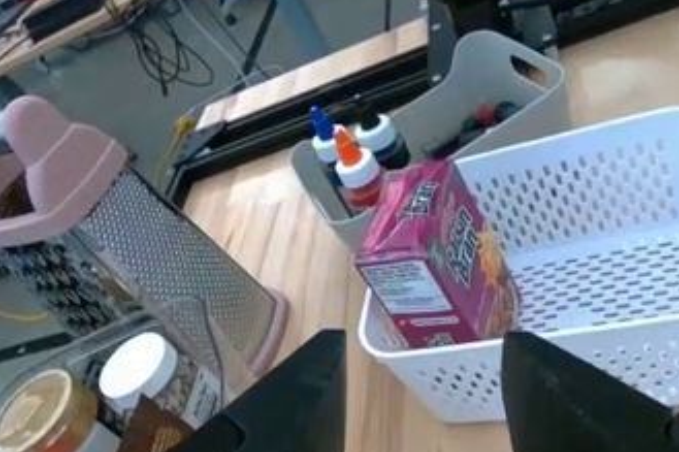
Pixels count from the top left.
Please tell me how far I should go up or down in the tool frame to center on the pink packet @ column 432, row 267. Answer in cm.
6 cm down
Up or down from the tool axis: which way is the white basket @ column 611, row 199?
down
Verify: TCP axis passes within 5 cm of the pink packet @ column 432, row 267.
no
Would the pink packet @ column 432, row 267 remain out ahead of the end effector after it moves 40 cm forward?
no
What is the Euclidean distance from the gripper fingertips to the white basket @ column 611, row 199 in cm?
34 cm
